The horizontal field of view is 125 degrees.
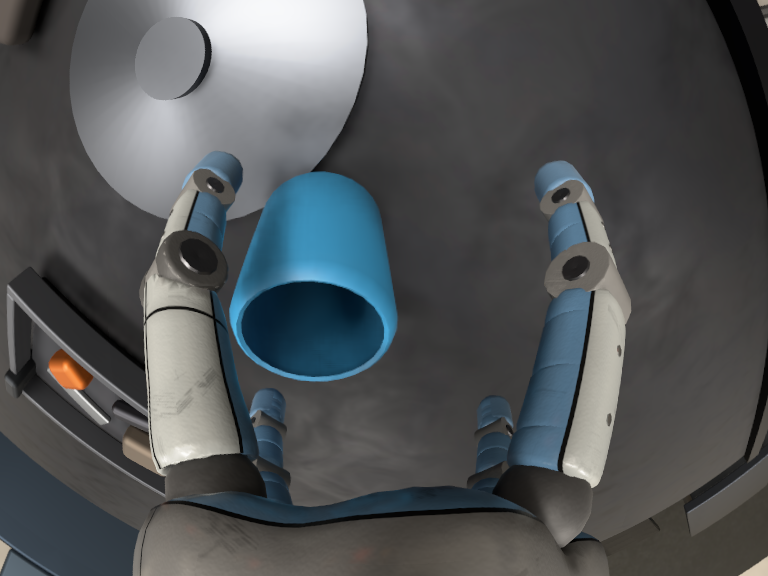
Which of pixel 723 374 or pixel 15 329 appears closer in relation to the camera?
pixel 15 329

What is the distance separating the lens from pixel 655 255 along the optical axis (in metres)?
0.17

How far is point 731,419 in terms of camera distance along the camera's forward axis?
11.26 inches

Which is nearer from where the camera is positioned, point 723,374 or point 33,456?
point 723,374

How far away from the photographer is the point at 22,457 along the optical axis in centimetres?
139.3

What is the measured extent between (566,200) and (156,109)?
0.16 meters

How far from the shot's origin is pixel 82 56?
0.10 meters

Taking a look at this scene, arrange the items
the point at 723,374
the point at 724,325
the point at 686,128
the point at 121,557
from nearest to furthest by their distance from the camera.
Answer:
the point at 686,128, the point at 724,325, the point at 723,374, the point at 121,557

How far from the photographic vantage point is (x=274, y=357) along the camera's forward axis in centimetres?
12.6

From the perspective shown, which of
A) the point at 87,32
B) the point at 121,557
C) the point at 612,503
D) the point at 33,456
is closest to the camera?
the point at 87,32

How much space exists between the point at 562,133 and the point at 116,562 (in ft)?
10.75

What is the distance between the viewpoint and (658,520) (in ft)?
7.23

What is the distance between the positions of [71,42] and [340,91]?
16.7 centimetres

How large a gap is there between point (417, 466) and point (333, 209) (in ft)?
0.82

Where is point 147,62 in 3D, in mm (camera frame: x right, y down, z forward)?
(-97, -93, 101)

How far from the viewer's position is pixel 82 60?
0.10m

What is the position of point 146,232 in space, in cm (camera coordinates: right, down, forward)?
(-13.6, -3.2, 16.8)

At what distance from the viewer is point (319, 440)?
0.863 ft

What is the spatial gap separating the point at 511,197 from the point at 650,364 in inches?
7.56

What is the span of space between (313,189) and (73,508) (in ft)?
10.39

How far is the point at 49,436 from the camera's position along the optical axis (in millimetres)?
345

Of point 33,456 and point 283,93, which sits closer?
point 283,93

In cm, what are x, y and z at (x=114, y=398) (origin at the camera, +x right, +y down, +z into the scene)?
(-24.2, 9.9, 24.0)
